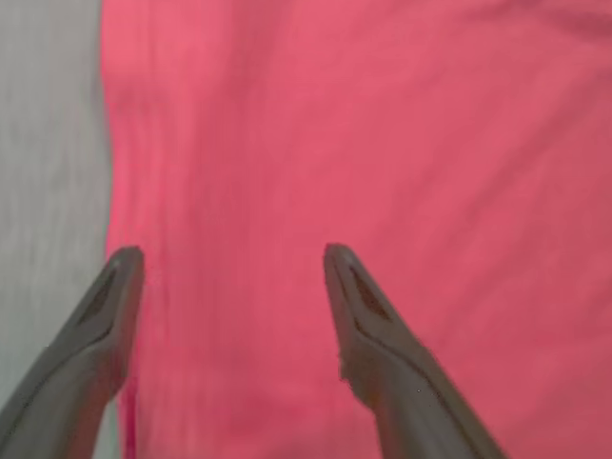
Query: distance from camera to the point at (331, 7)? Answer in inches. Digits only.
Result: 8.0
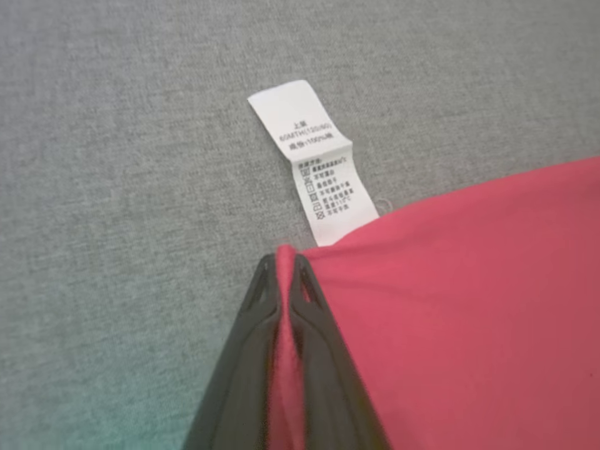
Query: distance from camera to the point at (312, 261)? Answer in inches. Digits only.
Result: 4.0
